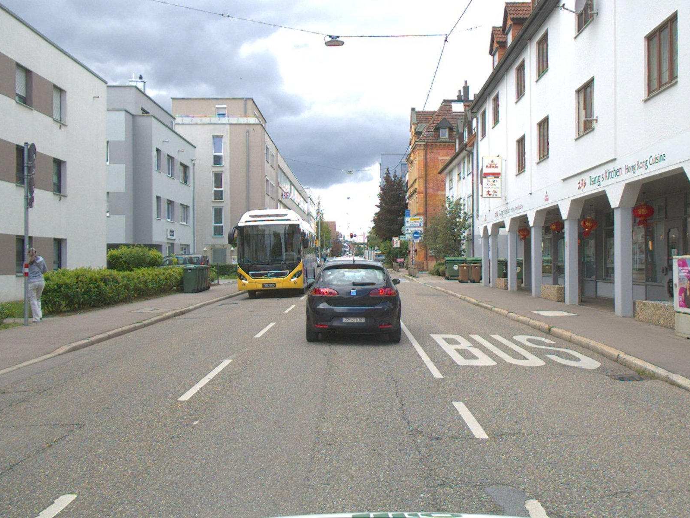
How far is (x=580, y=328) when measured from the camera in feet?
46.3

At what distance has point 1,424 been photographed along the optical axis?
23.0ft

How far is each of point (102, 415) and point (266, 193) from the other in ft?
176

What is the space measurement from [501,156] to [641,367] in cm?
2050

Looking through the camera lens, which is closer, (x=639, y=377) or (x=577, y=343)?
(x=639, y=377)

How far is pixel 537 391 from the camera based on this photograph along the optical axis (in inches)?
324

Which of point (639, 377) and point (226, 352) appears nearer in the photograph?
point (639, 377)

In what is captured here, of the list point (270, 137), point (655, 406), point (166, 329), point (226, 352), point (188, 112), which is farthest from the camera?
point (270, 137)

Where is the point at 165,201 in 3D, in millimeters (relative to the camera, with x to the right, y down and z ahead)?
(-11258, -3440, 44191)

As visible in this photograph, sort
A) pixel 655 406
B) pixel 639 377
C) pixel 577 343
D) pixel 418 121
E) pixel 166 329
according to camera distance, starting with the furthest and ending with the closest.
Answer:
pixel 418 121
pixel 166 329
pixel 577 343
pixel 639 377
pixel 655 406

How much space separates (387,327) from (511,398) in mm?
4326

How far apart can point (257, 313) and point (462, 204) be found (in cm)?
3003

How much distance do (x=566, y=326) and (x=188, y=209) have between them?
1583 inches

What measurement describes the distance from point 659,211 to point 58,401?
59.7 feet

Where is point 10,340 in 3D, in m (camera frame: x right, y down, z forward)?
(-6.08, 1.41, 12.90)

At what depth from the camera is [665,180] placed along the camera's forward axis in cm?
1602

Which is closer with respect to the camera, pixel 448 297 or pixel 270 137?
pixel 448 297

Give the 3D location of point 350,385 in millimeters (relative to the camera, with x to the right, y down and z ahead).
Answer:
(74, 1450, 8392)

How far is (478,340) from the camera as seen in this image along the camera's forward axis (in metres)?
13.0

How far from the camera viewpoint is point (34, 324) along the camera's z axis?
15.7m

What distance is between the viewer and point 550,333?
14.4 m

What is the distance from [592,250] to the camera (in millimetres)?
26467

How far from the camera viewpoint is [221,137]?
2267 inches
